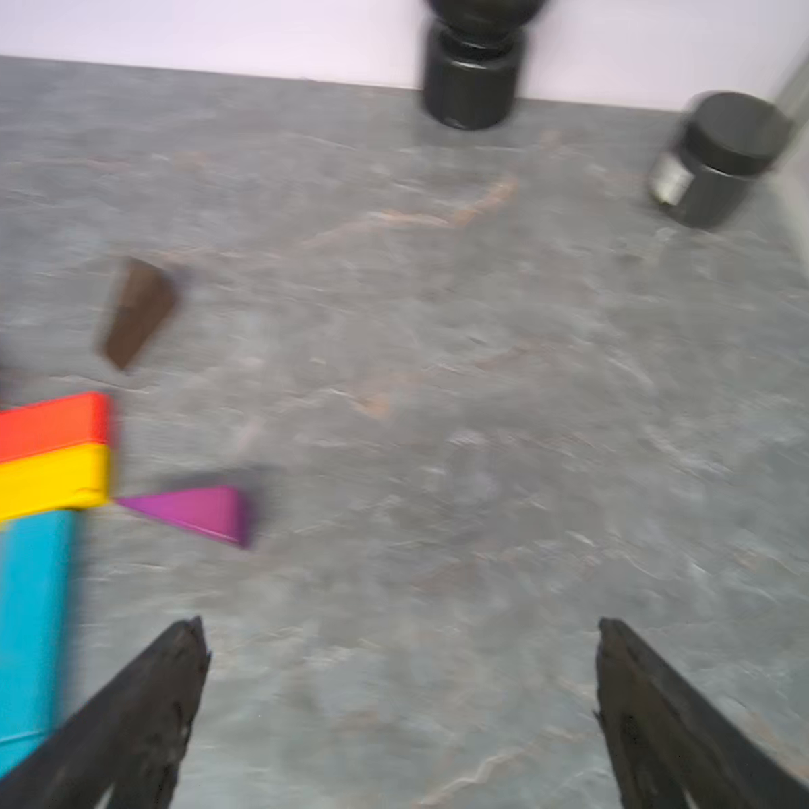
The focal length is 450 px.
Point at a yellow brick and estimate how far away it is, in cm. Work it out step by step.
Pixel: (49, 481)
Edge pixels: (30, 457), (42, 511)
Apparent span = √((42 - 30)² + (511 - 457)²) = 55 px
Real span ≈ 3.0 cm
Depth = focal length × real span / apparent span = 450 × 3.0 / 55 = 24.5 cm
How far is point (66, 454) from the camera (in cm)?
24.4
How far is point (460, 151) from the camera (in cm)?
38.9
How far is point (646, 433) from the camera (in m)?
0.276
